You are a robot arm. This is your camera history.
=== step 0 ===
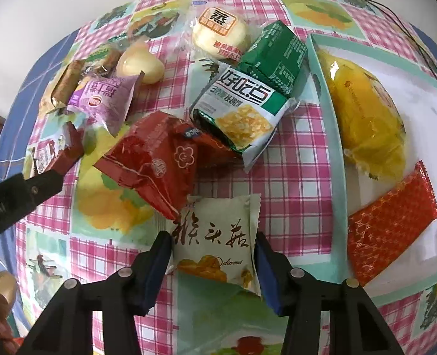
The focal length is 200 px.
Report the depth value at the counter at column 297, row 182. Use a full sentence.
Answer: The z-distance from the camera to the counter at column 297, row 182 is 13.5 cm.
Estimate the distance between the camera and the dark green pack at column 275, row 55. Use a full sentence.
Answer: The distance between the lens and the dark green pack at column 275, row 55 is 12.6 cm.
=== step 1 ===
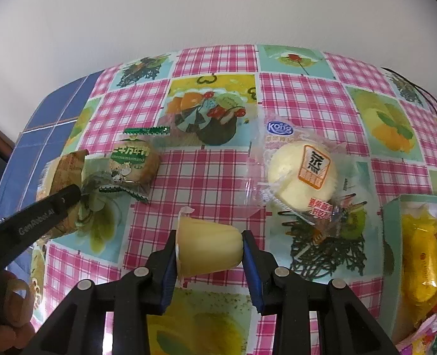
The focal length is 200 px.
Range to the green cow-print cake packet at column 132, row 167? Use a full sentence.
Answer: The image puts the green cow-print cake packet at column 132, row 167 at a depth of 17.0 cm.
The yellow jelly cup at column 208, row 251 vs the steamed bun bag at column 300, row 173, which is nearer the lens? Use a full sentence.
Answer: Comparing how far the yellow jelly cup at column 208, row 251 and the steamed bun bag at column 300, row 173 are from the camera, the nearer is the yellow jelly cup.
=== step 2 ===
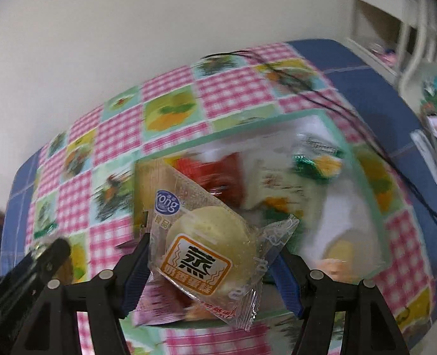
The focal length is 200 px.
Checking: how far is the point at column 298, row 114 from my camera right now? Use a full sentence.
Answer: The point at column 298, row 114 is at a depth of 25.5 cm.
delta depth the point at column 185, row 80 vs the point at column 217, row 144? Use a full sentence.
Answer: From the viewpoint, the point at column 185, row 80 is farther than the point at column 217, row 144 by approximately 10.5 cm.
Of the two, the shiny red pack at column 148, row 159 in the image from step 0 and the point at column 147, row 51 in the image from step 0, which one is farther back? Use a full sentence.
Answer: In terms of distance to the camera, between the shiny red pack at column 148, row 159 in the image from step 0 and the point at column 147, row 51 in the image from step 0 the larger belongs to the point at column 147, row 51 in the image from step 0.
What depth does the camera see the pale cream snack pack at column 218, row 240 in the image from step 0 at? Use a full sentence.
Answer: The camera sees the pale cream snack pack at column 218, row 240 in the image from step 0 at a depth of 11.1 cm.
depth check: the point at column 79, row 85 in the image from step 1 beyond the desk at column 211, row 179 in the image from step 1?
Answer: yes
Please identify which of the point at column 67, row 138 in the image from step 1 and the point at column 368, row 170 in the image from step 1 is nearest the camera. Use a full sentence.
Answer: Between the point at column 67, row 138 in the image from step 1 and the point at column 368, row 170 in the image from step 1, the one closer to the camera is the point at column 368, row 170 in the image from step 1.
